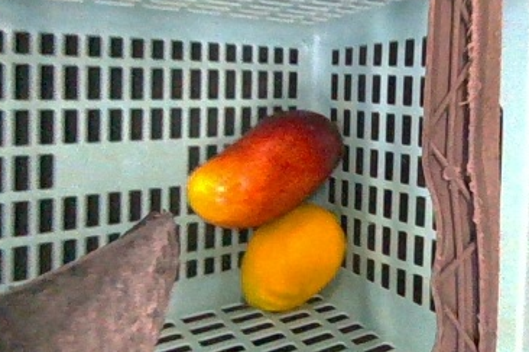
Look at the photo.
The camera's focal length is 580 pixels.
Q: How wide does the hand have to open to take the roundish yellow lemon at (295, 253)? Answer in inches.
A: I'd estimate 3.2in.
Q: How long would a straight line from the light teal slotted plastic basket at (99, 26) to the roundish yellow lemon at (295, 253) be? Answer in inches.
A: 7.8in
